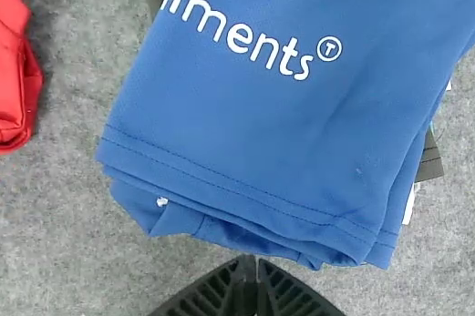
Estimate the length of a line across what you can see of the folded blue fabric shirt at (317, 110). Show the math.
True size: about 15.1 cm
Opposite edges: (129, 72), (425, 133)
Size in pixels = sqrt((425 - 129)^2 + (133 - 72)^2) = 302 px
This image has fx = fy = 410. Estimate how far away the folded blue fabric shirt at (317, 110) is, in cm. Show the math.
Depth = focal length * true size / size in pixels = 410 * 15.1 / 302 = 20.5 cm
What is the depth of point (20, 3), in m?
0.236
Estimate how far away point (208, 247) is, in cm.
27.7
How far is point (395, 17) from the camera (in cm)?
20.5
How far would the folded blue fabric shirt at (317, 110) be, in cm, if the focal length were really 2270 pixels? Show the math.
Depth = focal length * true size / size in pixels = 2270 * 15.1 / 302 = 113.5 cm
